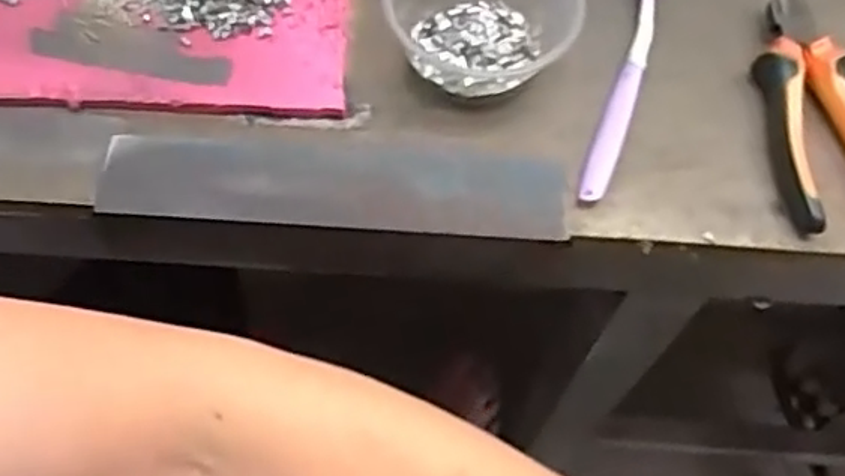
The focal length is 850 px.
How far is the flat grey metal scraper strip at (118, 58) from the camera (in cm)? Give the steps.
Edge pixels: (31, 32), (232, 68)
Actual span ≈ 12.0 cm
Apparent span = √((232 − 31)² + (68 − 32)²) = 204 px
Distance from the camera = focal length × actual span / apparent span = 850 × 12.0 / 204 = 50.0 cm
